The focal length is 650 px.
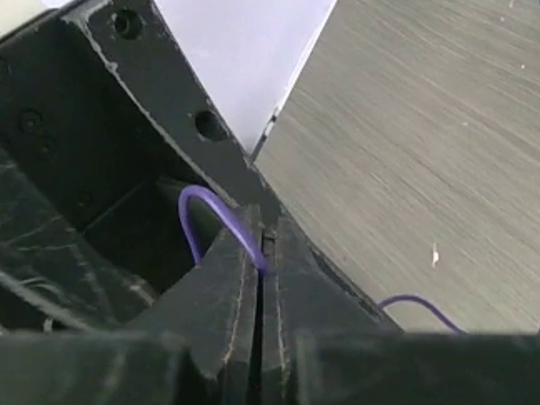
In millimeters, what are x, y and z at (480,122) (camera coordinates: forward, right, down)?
(592, 193, -74)

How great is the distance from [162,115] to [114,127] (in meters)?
0.019

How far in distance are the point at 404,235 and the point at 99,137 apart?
0.507 m

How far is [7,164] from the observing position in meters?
0.143

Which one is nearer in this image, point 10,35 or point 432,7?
point 10,35

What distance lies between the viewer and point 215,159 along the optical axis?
16.1 cm

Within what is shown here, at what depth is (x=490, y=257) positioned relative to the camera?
0.563 m

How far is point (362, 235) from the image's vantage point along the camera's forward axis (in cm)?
68.8

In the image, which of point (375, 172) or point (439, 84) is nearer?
point (439, 84)

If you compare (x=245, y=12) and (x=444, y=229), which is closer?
(x=444, y=229)

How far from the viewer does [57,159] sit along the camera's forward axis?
16.5cm

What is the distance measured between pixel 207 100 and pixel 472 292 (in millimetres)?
462

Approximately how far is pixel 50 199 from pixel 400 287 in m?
0.511

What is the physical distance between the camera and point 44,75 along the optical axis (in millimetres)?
158

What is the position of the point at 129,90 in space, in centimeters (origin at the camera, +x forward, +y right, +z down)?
(15.6, -3.4, -2.7)

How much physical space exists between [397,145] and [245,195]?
530 mm

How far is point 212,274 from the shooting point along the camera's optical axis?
0.343ft

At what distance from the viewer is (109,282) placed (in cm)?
14.5

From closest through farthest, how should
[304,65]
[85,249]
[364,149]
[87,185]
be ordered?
[85,249] < [87,185] < [364,149] < [304,65]

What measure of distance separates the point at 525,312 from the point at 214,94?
1.628 ft

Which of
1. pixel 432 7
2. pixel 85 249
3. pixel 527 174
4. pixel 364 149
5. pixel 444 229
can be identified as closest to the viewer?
pixel 85 249

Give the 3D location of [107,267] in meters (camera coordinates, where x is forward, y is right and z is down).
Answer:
(0.146, -0.036, 0.014)

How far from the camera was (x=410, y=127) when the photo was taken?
65.8cm
